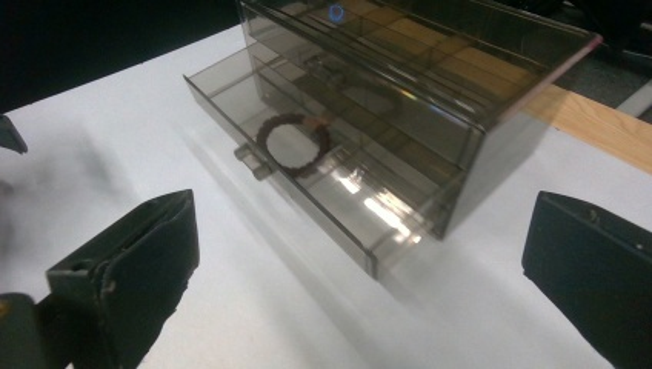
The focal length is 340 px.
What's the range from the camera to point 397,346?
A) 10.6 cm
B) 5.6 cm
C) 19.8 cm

C

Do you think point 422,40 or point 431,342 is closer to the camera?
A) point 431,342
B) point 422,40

A

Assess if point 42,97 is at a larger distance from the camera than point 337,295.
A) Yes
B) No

A

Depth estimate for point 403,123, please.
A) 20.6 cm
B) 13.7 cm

A

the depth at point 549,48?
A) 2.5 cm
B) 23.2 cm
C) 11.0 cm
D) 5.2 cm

B

